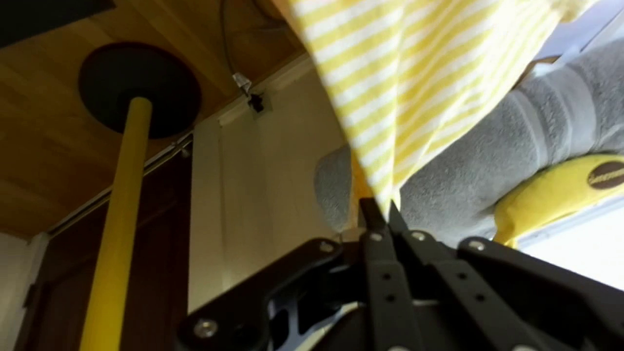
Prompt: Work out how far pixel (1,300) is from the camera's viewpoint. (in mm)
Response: around 1370mm

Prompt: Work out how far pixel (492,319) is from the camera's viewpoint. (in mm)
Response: around 79mm

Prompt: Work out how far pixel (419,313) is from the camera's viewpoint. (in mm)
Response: around 92mm

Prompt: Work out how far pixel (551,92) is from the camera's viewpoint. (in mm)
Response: around 353mm

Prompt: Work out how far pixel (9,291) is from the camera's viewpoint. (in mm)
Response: around 1396mm

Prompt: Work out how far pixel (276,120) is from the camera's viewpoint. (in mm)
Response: around 1135mm

